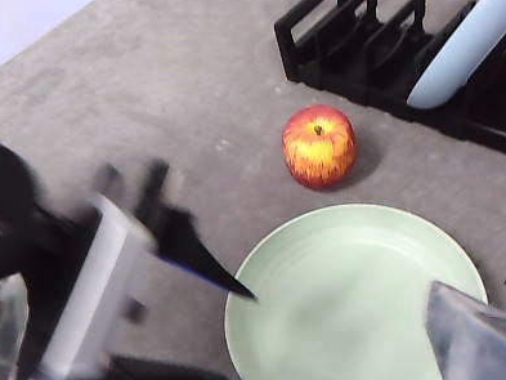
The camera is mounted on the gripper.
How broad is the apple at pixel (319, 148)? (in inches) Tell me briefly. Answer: Maybe 2.6 inches.
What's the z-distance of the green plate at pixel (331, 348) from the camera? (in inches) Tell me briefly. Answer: Somewhere near 18.0 inches.
